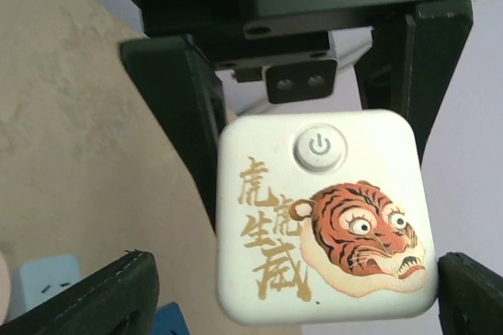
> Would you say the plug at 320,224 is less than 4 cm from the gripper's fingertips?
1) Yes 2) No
1) Yes
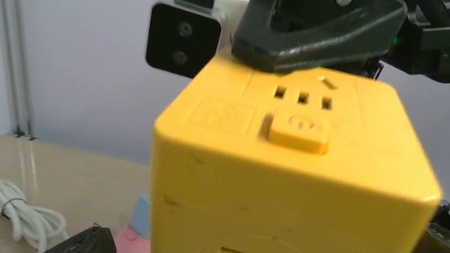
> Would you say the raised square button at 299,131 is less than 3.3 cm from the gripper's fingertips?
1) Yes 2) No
2) No
